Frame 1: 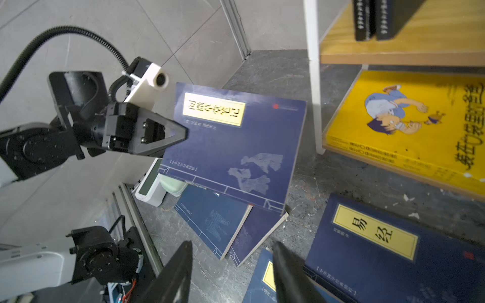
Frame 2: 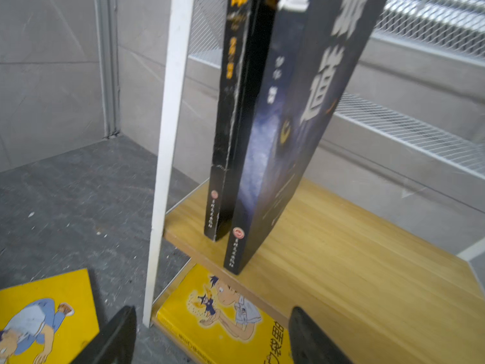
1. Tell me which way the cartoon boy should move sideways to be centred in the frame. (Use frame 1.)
Left
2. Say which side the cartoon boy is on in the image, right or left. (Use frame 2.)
Left
